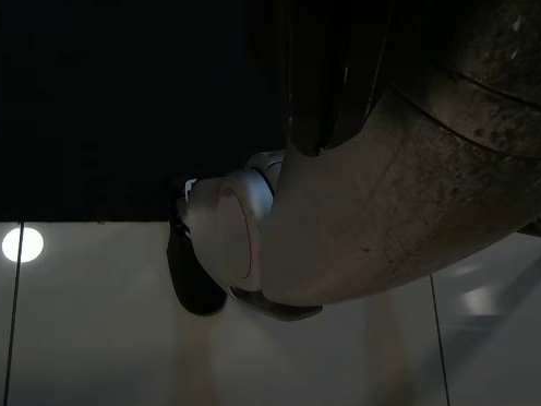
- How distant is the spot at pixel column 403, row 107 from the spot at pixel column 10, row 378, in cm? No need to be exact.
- Around 54 cm.
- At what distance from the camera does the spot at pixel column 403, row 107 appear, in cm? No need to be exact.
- Estimated at 9 cm.
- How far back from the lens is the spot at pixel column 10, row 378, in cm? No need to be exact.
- Estimated at 48 cm.
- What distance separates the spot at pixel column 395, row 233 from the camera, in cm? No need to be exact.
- 13 cm.
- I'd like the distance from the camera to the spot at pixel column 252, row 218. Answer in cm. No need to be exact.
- It's about 23 cm away.
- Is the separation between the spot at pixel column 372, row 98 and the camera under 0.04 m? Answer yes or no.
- no
